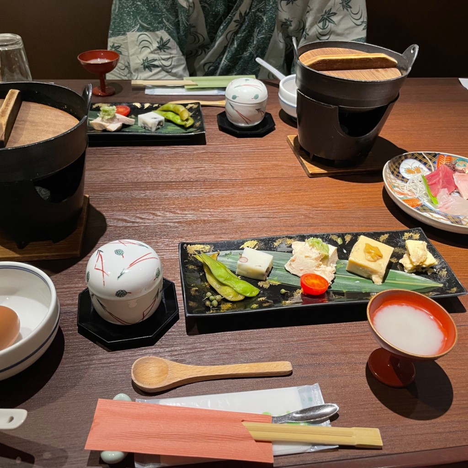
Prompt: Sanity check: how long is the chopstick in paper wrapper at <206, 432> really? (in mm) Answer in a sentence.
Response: Lengthwise, the chopstick in paper wrapper at <206, 432> comes in at around 253 mm.

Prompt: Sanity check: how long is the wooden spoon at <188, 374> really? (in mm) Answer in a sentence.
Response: Lengthwise, the wooden spoon at <188, 374> comes in at around 155 mm.

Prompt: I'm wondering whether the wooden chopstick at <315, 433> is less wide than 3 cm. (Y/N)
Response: Y.

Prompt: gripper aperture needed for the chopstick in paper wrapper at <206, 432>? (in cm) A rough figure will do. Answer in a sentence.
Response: Edge to edge, the chopstick in paper wrapper at <206, 432> spans 4 cm.

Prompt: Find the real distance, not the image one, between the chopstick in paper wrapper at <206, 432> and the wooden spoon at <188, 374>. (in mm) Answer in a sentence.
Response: From the chopstick in paper wrapper at <206, 432> to the wooden spoon at <188, 374> it is 71 mm.

